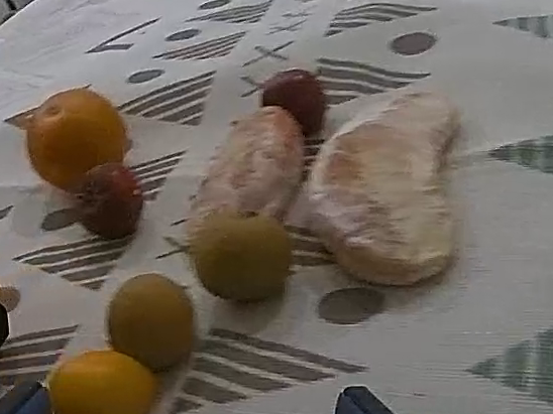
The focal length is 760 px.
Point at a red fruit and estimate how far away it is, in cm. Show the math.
Location: (109, 191)
Edge pixels: (104, 163), (116, 238)
Size in the image = √((116 - 104)² + (238 - 163)²) = 76 px
Physical size ≈ 2.6 cm
Depth = focal length · physical size / size in the image = 760 · 2.6 / 76 = 26.0 cm
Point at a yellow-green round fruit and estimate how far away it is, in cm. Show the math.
Location: (238, 255)
Edge pixels: (192, 258), (291, 258)
Size in the image = 291 - 192 = 99 px
Physical size ≈ 2.8 cm
Depth = focal length · physical size / size in the image = 760 · 2.8 / 99 = 21.5 cm
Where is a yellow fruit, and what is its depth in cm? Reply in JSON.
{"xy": [104, 391], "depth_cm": 18.2}
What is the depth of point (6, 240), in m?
0.291
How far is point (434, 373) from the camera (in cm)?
17.0
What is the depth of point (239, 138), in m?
0.255
